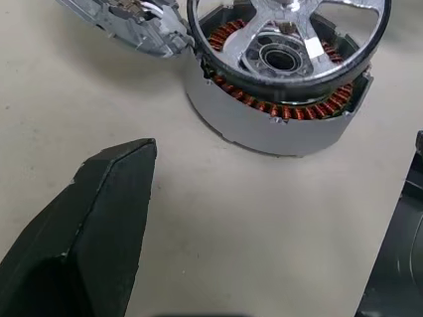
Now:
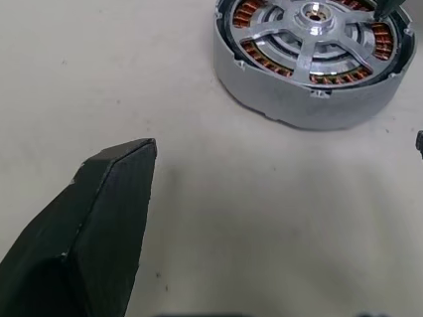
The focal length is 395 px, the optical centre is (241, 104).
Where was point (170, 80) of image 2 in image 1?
[85, 107]
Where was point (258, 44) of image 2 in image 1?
moved
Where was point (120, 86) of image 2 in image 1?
[31, 110]
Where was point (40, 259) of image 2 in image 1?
on the gripper
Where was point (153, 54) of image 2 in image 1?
[71, 78]
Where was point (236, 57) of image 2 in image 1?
moved
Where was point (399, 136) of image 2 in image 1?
[302, 177]
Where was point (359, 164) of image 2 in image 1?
[262, 202]
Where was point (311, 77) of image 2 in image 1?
moved
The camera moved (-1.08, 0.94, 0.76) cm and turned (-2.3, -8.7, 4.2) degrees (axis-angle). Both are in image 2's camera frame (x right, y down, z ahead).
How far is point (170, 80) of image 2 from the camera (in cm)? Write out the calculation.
In image 1: (85, 107)
Lens distortion: small
Without the rotation = (85, 107) rotated by (2.3, 8.7, -4.2) degrees = (151, 100)
Parallax in y = 100 - 80 = 20 px
Pixels from centre = 100 - 104 = -4 px
Depth = (focal length * move down - pixels from centre * move ahead) / parallax = (395 * 0.94 - (-4) * 0.76) / 20 = (371.3 - (-3.04)) / 20 = 374.34 / 20 = 18.7 cm
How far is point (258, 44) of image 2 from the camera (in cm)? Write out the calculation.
In image 1: it moved, so can't triangulate
Depth ≈ 16.8 cm
